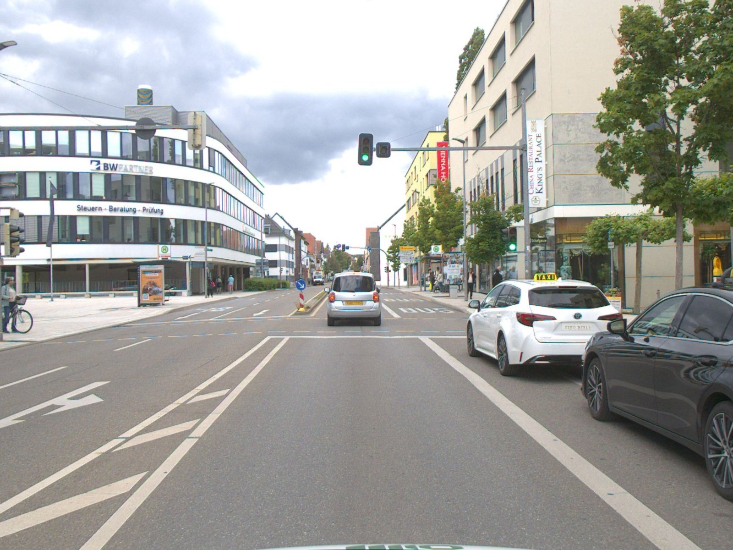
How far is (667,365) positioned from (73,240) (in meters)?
65.9

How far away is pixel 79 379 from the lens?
11618 millimetres

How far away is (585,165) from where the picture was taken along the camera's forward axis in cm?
3131

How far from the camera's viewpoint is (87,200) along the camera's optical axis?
217 ft

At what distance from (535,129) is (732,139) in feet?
62.8

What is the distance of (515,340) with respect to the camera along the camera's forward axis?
11070 millimetres

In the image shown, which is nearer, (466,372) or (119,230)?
(466,372)

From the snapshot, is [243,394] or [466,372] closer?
[243,394]

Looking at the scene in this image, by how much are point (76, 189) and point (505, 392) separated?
6285 centimetres

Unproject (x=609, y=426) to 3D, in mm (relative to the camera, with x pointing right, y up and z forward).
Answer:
(2489, -1478, 7569)

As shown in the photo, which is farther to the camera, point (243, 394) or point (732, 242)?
point (732, 242)

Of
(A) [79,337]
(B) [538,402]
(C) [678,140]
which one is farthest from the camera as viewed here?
(A) [79,337]

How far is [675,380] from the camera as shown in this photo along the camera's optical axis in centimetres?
614

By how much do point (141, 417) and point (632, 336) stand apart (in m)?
5.15

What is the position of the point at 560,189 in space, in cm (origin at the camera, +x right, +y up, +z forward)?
(819, 346, 3126)

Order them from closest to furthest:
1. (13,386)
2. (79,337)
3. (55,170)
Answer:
(13,386) → (79,337) → (55,170)

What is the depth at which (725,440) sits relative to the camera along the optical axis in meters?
5.32

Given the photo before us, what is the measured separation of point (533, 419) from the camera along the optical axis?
26.0ft

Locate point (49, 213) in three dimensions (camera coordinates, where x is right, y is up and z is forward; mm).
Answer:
(-27775, 5099, 64848)

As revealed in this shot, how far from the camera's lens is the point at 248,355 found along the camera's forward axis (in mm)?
14243

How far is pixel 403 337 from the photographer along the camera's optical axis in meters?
18.4

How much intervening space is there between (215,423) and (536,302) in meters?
5.29

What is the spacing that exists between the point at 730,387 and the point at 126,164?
6779 centimetres
